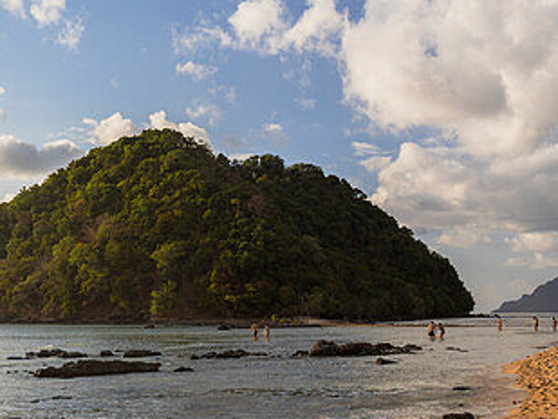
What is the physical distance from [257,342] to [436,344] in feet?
56.7

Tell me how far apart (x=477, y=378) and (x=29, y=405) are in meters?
13.8

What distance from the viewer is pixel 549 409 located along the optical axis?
49.6ft

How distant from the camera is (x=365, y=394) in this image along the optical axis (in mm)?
22477

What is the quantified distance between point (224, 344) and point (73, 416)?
140 feet

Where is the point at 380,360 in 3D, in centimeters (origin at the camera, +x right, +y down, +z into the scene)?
(538, 761, 3796)

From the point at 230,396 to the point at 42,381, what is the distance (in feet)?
37.5

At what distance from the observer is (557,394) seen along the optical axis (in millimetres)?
17486

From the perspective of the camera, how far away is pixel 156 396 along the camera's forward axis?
82.0 feet

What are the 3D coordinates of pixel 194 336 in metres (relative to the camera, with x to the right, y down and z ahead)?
(-7.32, 12.67, 79.11)

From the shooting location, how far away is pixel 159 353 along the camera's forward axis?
5113cm

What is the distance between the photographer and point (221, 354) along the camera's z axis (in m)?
45.3

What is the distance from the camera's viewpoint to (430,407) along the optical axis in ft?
59.5

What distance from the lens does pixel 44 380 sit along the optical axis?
3337 centimetres

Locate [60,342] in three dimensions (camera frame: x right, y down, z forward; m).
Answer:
(-17.62, 11.57, 71.87)

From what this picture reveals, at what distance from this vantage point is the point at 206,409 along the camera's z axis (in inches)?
825

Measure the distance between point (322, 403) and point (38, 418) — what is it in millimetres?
6900
